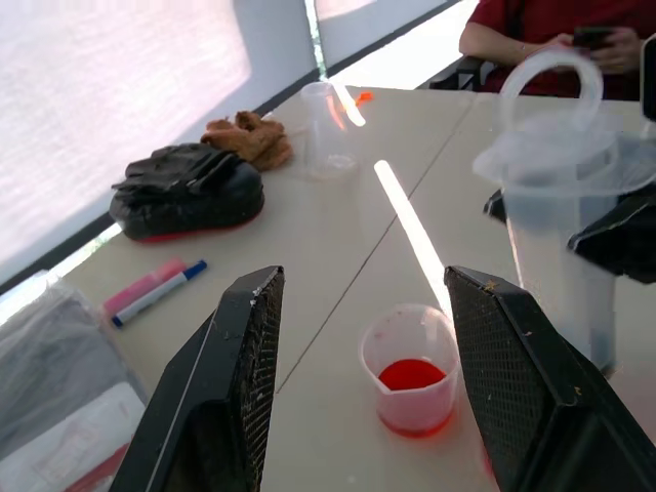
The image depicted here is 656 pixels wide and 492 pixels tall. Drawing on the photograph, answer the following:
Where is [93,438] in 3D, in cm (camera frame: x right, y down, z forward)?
(-18.8, 15.2, 32.1)

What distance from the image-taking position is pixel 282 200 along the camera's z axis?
0.626 metres

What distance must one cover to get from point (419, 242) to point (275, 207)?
230 millimetres

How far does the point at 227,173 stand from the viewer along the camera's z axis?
23.00 inches

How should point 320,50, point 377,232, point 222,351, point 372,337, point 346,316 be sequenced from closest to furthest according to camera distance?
point 222,351, point 372,337, point 346,316, point 377,232, point 320,50

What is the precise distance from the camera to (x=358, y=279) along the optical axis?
47.6 centimetres

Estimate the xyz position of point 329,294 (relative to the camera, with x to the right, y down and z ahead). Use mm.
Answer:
(2, 53, 466)

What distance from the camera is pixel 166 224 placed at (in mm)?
569

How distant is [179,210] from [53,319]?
0.207m

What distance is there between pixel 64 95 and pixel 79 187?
0.165m

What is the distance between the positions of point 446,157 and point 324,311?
1.116ft

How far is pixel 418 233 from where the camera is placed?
51.5 centimetres

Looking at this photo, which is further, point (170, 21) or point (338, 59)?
point (338, 59)

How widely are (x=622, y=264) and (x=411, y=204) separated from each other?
425 millimetres

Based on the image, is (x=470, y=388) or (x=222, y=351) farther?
(x=470, y=388)

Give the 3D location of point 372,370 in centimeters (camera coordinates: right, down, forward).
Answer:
(3.8, 10.2, 33.9)

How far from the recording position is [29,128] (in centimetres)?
67.5

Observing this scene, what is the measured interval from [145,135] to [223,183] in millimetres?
390

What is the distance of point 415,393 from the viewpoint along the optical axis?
287mm

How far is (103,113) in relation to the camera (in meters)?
0.764

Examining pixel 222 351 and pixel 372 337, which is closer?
pixel 222 351

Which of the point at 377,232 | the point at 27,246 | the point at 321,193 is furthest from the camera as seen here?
the point at 27,246

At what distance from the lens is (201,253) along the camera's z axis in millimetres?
564
